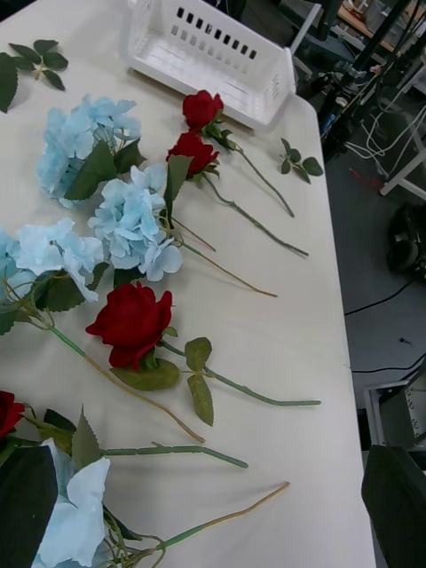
Seen from the camera, the surface at (402,458) lies at a depth of 4 inches.
The extra depth of the surface at (389,244) over the surface at (181,55) is 59 inches.
The depth at the surface at (396,320) is 77 inches.
Between the surface at (326,106) and the surface at (242,408), the one lying at greater depth is the surface at (326,106).
Judging by eye, the surface at (68,30) is 28 inches from the camera.
The Euclidean distance from the surface at (181,55) to the surface at (389,244) measures 79 inches.
